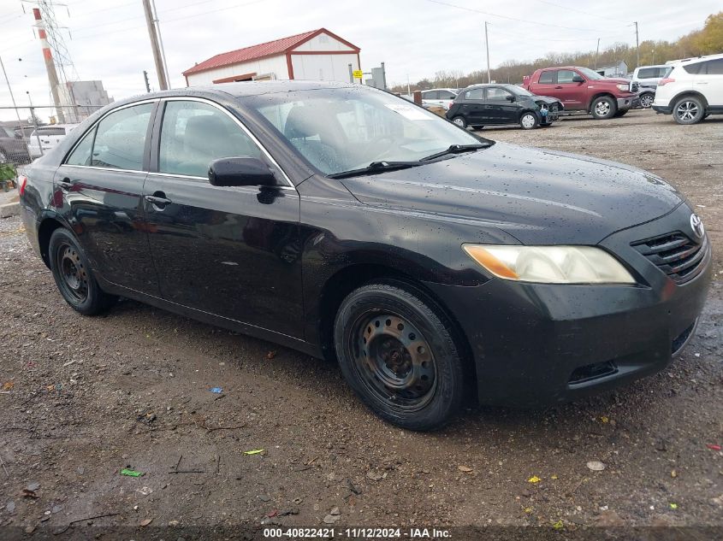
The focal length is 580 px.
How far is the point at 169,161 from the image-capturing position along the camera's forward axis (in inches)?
145

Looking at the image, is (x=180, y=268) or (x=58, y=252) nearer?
(x=180, y=268)

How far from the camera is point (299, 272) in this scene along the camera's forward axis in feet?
9.77

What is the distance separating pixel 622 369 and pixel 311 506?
1416mm

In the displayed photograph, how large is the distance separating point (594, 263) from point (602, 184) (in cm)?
65

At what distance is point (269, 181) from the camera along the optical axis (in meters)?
3.04

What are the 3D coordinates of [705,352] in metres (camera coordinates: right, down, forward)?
(1.96, 0.47, 3.33)

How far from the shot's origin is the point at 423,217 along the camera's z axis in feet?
8.45

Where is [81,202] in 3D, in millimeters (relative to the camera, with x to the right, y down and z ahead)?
(-2028, -496, 4238)

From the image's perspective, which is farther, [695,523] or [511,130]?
[511,130]

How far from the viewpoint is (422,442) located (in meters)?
2.78

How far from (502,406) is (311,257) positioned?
1145mm

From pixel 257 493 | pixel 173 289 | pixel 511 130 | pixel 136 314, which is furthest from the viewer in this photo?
pixel 511 130

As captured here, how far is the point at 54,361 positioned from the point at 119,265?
791 mm

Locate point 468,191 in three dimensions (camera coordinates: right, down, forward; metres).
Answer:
(0.50, -0.37, 2.72)

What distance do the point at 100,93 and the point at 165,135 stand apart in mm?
31801

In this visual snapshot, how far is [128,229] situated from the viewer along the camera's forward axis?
12.7ft

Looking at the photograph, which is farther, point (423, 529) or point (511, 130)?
point (511, 130)

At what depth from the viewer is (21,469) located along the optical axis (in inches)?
112

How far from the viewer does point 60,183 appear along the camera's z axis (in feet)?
14.7

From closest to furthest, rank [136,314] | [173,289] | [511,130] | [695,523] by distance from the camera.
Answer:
[695,523], [173,289], [136,314], [511,130]

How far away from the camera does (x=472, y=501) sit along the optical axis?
237cm

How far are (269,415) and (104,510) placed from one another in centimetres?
92
